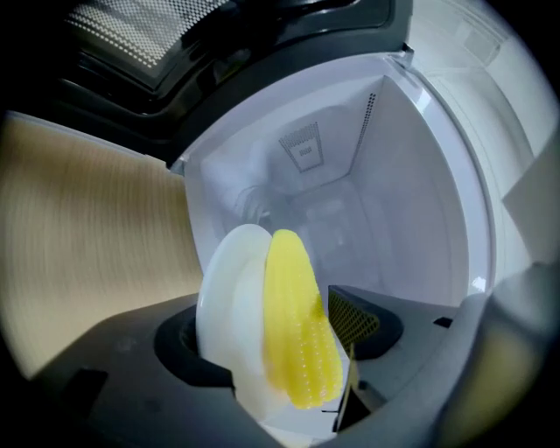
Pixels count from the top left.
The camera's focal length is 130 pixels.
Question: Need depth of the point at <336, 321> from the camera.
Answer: 0.072 metres

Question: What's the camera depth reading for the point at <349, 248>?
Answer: 0.287 metres

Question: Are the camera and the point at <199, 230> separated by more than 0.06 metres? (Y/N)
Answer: Y

